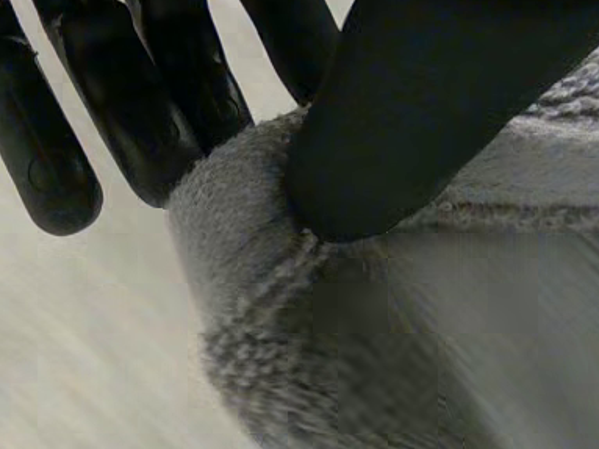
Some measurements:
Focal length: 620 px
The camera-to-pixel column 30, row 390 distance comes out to 19.9 inches.
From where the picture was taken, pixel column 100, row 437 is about 20.6 inches away.
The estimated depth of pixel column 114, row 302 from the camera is 21.4 inches.
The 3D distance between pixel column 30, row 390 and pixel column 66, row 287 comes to 3.6 inches.
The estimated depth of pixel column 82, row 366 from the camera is 20.6 inches.
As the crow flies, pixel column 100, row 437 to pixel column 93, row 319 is 4.0 inches.
